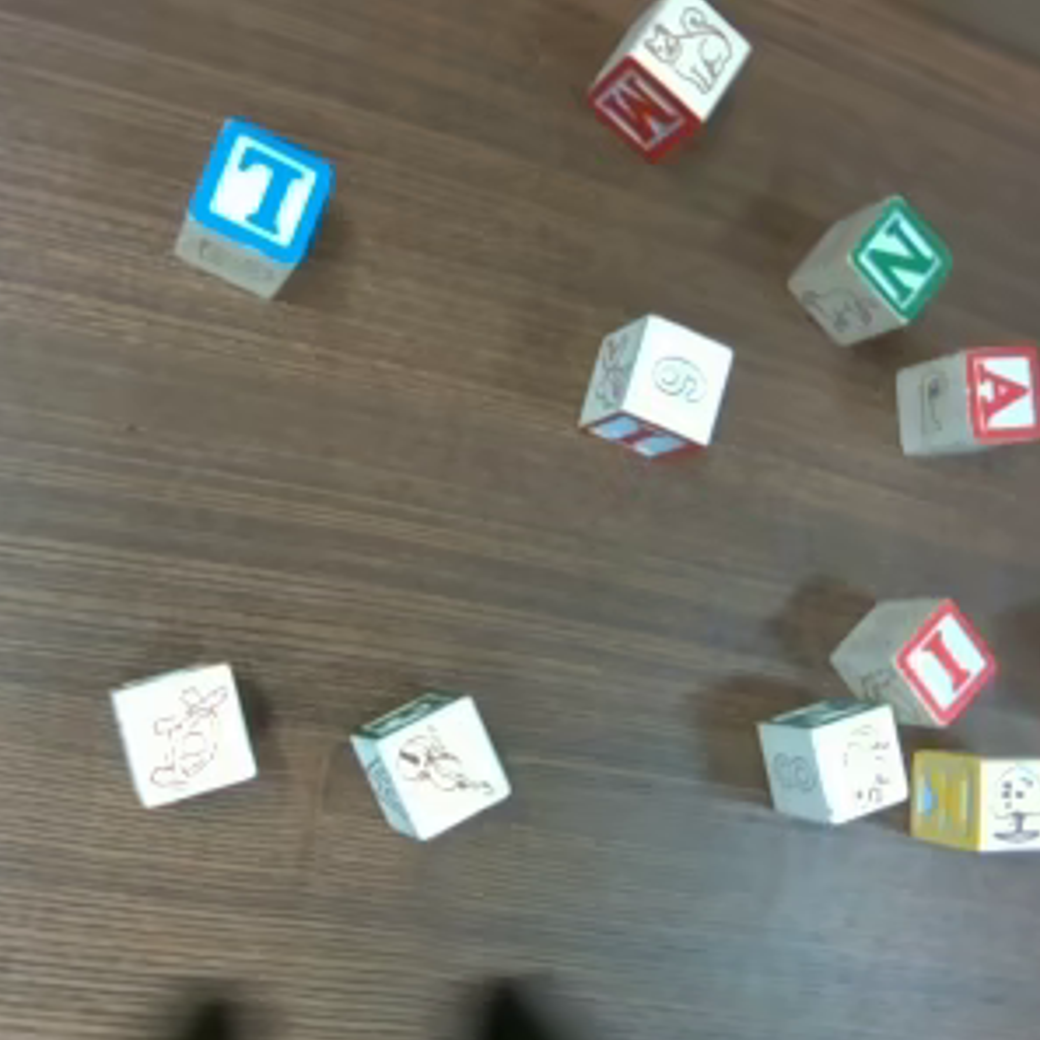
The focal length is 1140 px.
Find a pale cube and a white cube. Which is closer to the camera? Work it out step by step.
Pale cube: at (828, 744), depth ≈ 33.9 cm
White cube: at (180, 716), depth ≈ 28.6 cm
Compare the depths: 28.6 < 33.9
Closer to the camera: white cube
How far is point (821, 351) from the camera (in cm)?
37.7
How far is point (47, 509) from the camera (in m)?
0.307
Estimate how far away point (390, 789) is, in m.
0.309
